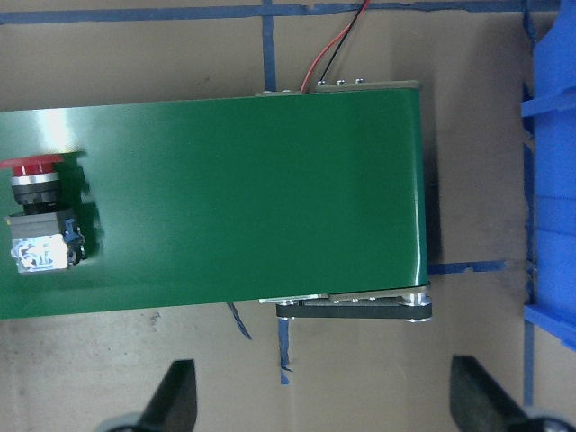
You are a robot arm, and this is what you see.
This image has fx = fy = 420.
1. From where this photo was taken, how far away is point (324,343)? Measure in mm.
roughly 393 mm
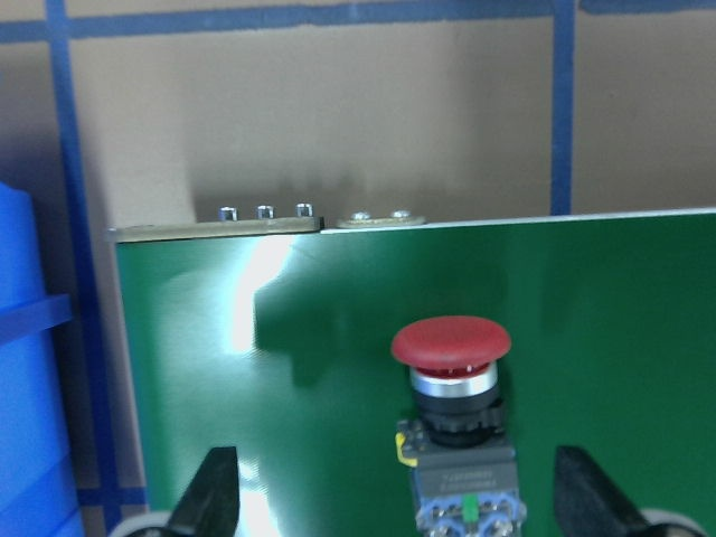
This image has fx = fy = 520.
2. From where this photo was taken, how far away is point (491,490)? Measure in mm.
roughly 192 mm
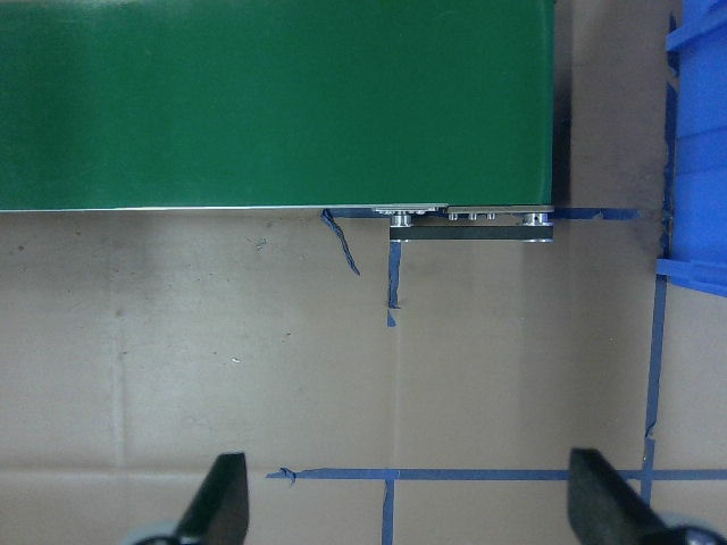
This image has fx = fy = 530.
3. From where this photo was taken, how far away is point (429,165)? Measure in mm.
roughly 389 mm
